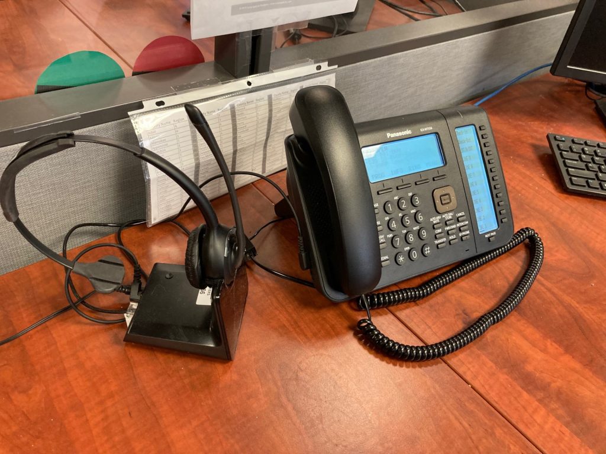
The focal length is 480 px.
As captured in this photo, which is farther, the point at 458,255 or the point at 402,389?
the point at 458,255

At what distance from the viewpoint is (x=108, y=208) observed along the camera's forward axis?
0.66m

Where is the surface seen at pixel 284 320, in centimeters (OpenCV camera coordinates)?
(-2, 12, 61)

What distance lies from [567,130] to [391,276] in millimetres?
617

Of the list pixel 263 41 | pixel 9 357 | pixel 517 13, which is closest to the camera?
pixel 9 357

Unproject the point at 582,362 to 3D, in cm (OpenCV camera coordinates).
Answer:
(36, 17, 62)

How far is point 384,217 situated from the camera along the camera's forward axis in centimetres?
63

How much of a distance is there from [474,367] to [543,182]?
43 cm

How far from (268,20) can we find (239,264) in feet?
1.06

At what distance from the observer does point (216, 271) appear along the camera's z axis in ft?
1.59

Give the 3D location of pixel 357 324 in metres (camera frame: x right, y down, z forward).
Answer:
(0.07, 0.13, 0.62)

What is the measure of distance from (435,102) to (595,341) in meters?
0.55

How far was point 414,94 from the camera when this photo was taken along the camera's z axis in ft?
3.03

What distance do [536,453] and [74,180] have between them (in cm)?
63

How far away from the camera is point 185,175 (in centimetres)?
43

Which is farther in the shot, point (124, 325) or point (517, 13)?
point (517, 13)

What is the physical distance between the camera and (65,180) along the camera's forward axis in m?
0.59

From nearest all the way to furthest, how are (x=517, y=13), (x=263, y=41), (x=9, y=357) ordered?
(x=9, y=357) → (x=263, y=41) → (x=517, y=13)

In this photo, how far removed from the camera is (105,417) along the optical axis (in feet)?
1.64

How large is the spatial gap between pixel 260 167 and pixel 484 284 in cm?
39

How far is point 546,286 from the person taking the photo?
70cm

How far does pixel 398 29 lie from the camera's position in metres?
0.82
